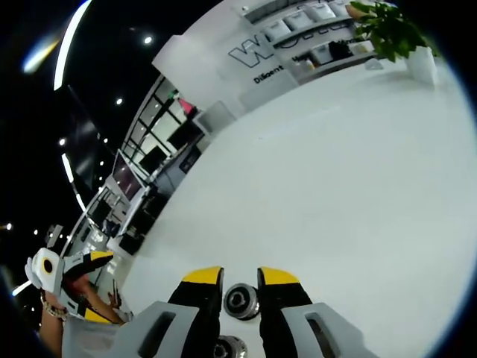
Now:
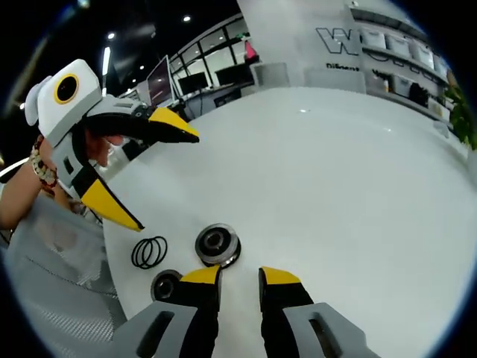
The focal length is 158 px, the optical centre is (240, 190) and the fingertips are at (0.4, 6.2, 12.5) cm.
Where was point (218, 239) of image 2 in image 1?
[239, 298]
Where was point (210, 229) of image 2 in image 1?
[230, 291]
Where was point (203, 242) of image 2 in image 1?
[229, 303]
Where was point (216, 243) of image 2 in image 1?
[239, 302]
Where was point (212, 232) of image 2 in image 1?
[233, 293]
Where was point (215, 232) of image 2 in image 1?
[235, 291]
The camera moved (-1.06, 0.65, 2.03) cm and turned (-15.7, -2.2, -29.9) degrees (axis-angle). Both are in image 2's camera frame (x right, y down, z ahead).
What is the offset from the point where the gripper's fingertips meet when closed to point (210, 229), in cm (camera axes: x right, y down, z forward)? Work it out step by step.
In image 1: (230, 291)
Lens distortion: too large to triangulate
Depth by eye ≈ 14.9 cm
Right of the camera = (x − centre x) × depth / focal length = (210 − 240) × 14.9 / 158 = -2.8 cm
Down from the camera = (y − centre y) × depth / focal length = (229 − 190) × 14.9 / 158 = 3.7 cm
Offset = (right, down, depth) − fingertips = (-2.8, 3.7, 14.9) − (0.4, 6.2, 12.5) = (-3.2, -2.5, 2.4) cm
Would closing now pinch that exact spot? no
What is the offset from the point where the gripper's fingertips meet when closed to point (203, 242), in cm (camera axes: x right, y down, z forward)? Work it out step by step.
In image 1: (229, 303)
Lens distortion: too large to triangulate
Depth by eye ≈ 13.9 cm
Right of the camera ≈ -3.4 cm
Down from the camera ≈ 4.9 cm
Offset = (right, down, depth) − fingertips = (-3.4, 4.9, 13.9) − (0.4, 6.2, 12.5) = (-3.8, -1.3, 1.4) cm
Would closing now pinch that exact spot? maybe
